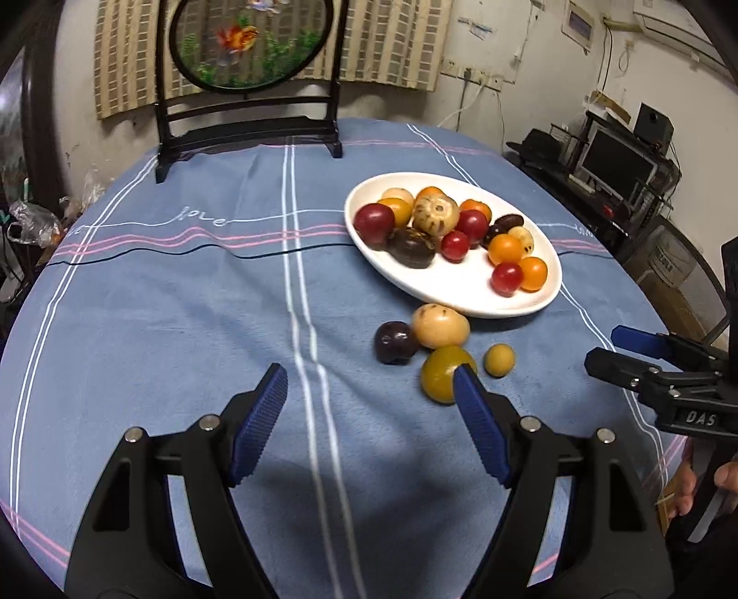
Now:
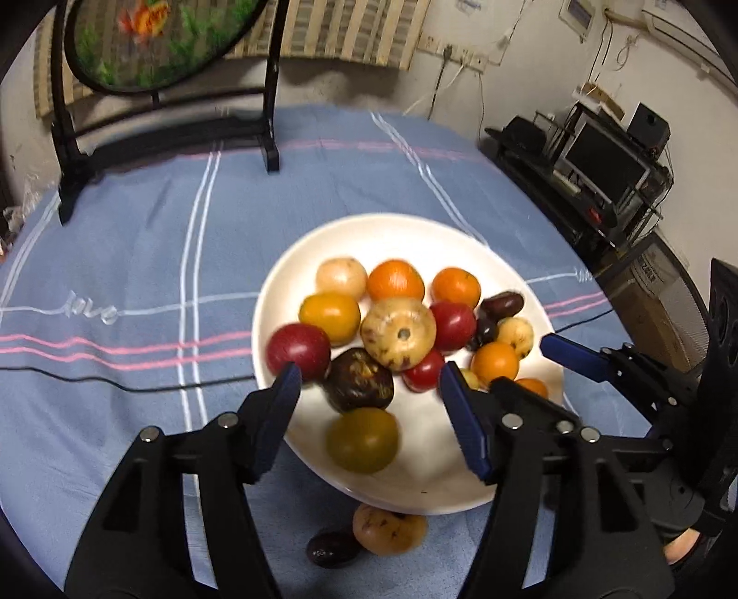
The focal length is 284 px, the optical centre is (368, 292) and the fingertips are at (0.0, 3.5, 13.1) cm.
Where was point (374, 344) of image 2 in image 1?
[421, 212]
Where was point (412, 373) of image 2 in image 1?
[446, 243]
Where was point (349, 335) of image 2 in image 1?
[405, 221]
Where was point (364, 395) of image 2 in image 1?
[417, 243]
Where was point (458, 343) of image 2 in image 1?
[476, 234]
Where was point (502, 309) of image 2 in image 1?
[507, 222]
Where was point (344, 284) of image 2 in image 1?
[401, 197]
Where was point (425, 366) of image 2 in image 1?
[454, 238]
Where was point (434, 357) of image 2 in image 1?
[459, 234]
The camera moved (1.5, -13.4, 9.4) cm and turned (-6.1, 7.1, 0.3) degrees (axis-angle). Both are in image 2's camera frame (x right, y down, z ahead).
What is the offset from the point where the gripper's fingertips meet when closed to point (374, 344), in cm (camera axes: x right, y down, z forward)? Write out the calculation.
Same point in image 1: (421, 212)
Lens distortion: small
With the camera's turn undone = (421, 212) rotated by (6.1, -7.1, -0.3) degrees = (386, 180)
Shift in y = 180 − 344 = -164 px
Pixels from centre = 180 − 292 = -112 px
Depth = (focal length × move down − pixels from centre × move ahead) / shift = (284 × (-13.4) − (-112) × 9.4) / (-164) = (-3805.6 − (-1052.8)) / (-164) = -2752.8 / (-164) = 16.8 cm
Right of the camera = (x − centre x) × depth / focal length = (374 − 368) × 16.8 / 284 = 0.4 cm
Down from the camera = (y − centre y) × depth / focal length = (344 − 292) × 16.8 / 284 = 3.1 cm
From the fingertips = (right, down, depth) − fingertips = (0.4, 3.1, 16.8) − (0.0, 3.5, 13.1) = (0.4, -0.4, 3.7) cm
If I closed now, would that point be between the fingertips? no
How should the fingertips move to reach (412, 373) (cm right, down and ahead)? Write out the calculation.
Same point in image 1: (446, 243)
Lens distortion: small
With the camera's turn undone = (446, 243) rotated by (6.1, -7.1, -0.3) degrees = (410, 213)
Shift in y = 213 − 373 = -160 px
Pixels from centre = 213 − 292 = -79 px
Depth = (focal length × move down − pixels from centre × move ahead) / shift = (284 × (-13.4) − (-79) × 9.4) / (-160) = (-3805.6 − (-742.6)) / (-160) = -3063 / (-160) = 19.1 cm
Right of the camera ≈ 3.1 cm
Down from the camera ≈ 5.7 cm
From the fingertips = (right, down, depth) − fingertips = (3.1, 5.7, 19.1) − (0.0, 3.5, 13.1) = (3.1, 2.2, 6.0) cm
If I closed now, would that point be between the fingertips? no
